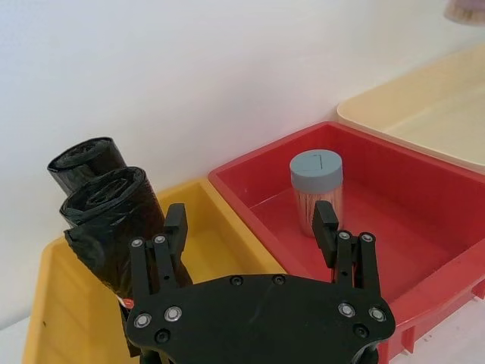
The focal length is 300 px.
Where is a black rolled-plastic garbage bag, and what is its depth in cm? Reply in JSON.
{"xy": [86, 161], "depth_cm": 21.2}
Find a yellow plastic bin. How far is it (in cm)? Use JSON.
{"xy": [74, 329], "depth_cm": 27.1}
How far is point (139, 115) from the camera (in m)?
0.306
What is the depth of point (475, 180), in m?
0.245
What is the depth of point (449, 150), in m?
0.427
